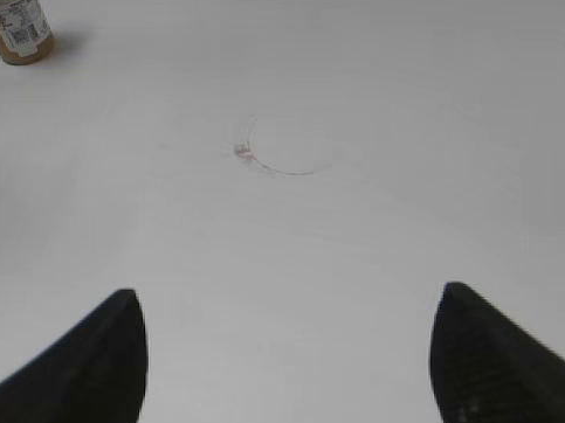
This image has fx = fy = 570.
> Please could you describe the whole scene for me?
The photo looks down on a mostly empty, pale surface with a thin, curved reddish mark on it. Part of a brownish container with a label is visible at the top-left corner. Two dark shapes, likely the gripper's fingers, enter from the bottom left and bottom right.
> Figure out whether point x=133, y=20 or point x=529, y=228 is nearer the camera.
Point x=529, y=228.
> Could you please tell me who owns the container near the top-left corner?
I'm afraid I can't tell who owns it from the photo.
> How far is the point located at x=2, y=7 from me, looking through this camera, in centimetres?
About 48.7 centimetres.
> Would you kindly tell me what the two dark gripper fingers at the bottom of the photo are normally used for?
They are normally used for grasping and holding objects.
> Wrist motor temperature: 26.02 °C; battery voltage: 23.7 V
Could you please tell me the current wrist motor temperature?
The wrist motor temperature is 26.02 °C.
